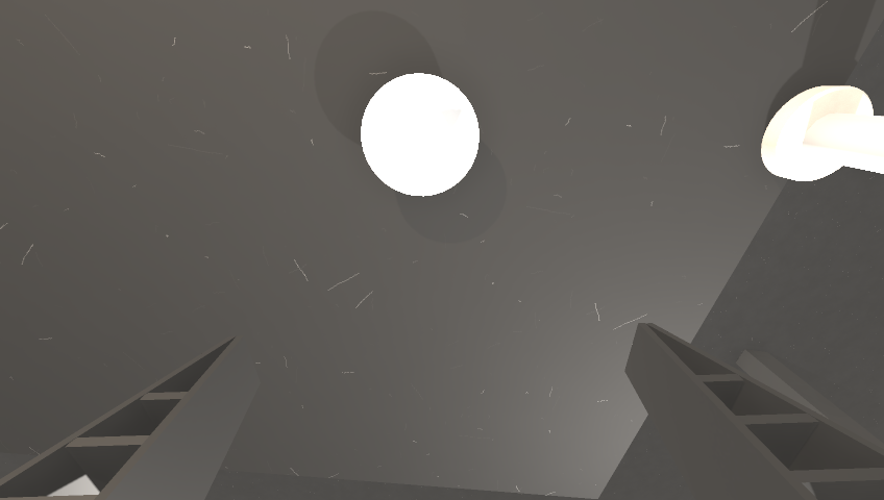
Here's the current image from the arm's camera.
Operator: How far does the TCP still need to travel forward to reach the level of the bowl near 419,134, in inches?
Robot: about 11.7 inches
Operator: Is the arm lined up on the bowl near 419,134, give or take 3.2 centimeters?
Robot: yes
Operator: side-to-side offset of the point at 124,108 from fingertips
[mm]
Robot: left 289 millimeters
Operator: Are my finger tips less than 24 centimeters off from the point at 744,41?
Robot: no
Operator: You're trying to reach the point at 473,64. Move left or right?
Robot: right
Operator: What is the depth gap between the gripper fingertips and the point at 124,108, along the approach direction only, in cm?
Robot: about 29.8 centimeters
